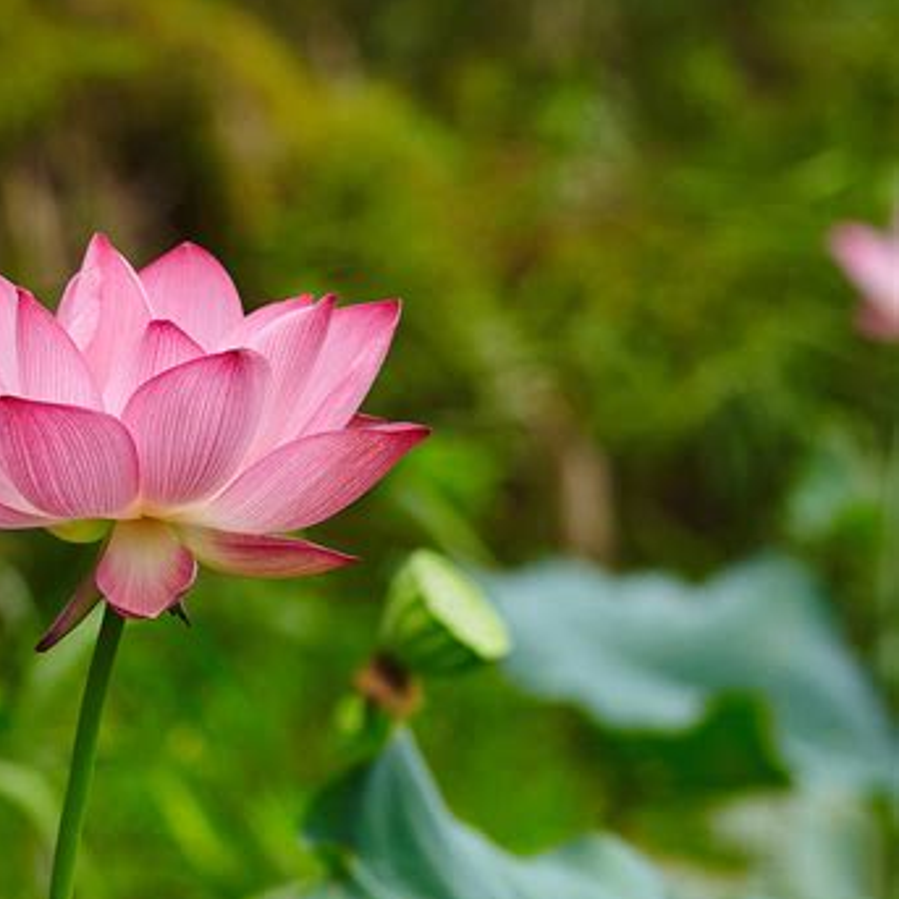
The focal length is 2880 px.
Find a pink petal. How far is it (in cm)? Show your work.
Pixel: (307, 478)
Endpoints: (190, 517), (428, 431)
Size in the image = sqrt((428 - 190)^2 + (517 - 431)^2) = 253 px
Actual size: about 8.5 cm
Distance from the camera = focal length * actual size / size in the image = 2880 * 8.5 / 253 = 96.8 cm
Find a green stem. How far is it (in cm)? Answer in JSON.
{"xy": [64, 866], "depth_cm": 98.6}
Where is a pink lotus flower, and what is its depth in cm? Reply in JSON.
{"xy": [153, 423], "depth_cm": 94.0}
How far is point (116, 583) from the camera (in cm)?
95.7
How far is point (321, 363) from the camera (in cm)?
98.5
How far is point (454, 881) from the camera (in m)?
1.367
